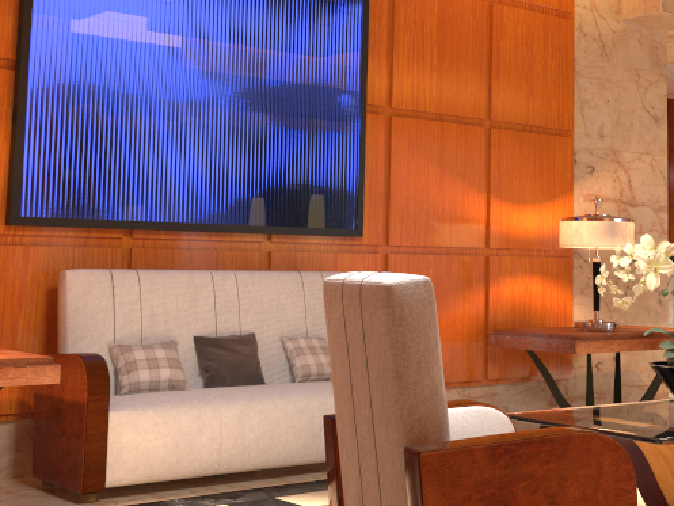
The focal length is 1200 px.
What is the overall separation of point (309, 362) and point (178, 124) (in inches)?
53.4

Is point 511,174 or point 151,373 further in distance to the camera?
point 511,174

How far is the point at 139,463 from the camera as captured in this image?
17.2 ft

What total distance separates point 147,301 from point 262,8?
1.70m

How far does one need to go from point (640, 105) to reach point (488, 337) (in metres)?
2.32

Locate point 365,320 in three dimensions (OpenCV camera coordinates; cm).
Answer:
(7, 16, 300)

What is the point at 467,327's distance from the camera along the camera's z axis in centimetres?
733

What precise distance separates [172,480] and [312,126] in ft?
6.62

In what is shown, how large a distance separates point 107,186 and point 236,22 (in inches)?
44.1

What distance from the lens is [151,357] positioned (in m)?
5.59

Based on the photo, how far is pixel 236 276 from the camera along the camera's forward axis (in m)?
6.08

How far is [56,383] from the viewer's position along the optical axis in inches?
192

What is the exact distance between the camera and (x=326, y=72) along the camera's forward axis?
663 cm

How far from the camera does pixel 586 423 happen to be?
12.6 feet

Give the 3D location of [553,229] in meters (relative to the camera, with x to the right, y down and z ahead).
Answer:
(1.41, -0.14, 7.79)

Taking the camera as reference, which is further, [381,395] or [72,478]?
[72,478]

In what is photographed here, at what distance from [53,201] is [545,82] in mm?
3453

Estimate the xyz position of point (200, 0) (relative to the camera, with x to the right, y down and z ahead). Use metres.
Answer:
(-0.70, -1.29, 6.15)

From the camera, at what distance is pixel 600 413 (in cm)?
413

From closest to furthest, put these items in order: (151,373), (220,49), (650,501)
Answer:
(650,501), (151,373), (220,49)

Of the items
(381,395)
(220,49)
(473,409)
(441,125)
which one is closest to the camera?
(381,395)

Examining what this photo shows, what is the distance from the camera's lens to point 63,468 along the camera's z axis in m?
5.25

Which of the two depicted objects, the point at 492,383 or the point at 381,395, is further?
the point at 492,383
